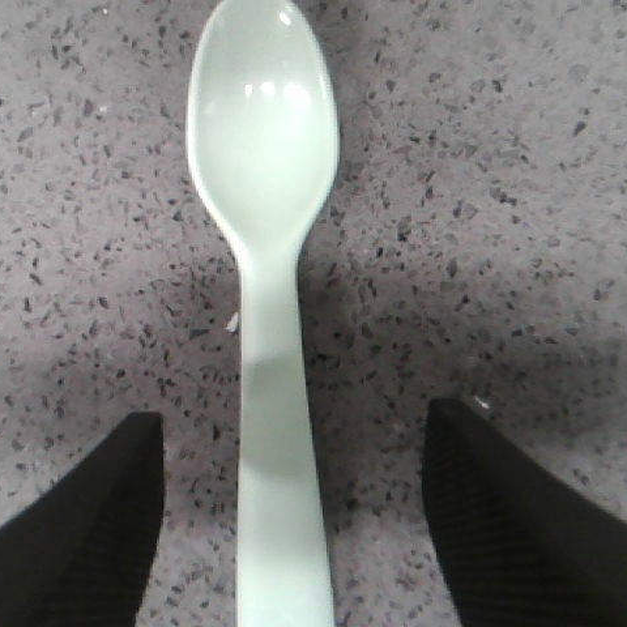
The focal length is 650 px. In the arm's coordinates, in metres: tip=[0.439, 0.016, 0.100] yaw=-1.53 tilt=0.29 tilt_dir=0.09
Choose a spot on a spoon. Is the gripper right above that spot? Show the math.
Spoon: at (260, 107)
Spot straight below the gripper: (290, 407)
Error right in the image: about -0.007 m
Error up in the image: about 0.066 m
Image right, in the arm's axes = (cos(yaw), sin(yaw)) = (cos(-1.53), sin(-1.53)) = (0.041, -0.999)
Image up, in the arm's axes = (-sin(yaw), cos(yaw)) = (0.999, 0.041)
Move = error right * image right + error up * image up = -0.007 * (0.041, -0.999) + 0.066 * (0.999, 0.041) = (0.066, 0.010) m
Target = tip + move = (0.439, 0.016) + (0.066, 0.010) = (0.505, 0.026) m
Distance to move = sqrt(0.066^2 + 0.010^2) = 0.067 m
Lined up (within 0.02 m)? 0.067 >= 0.02, so no
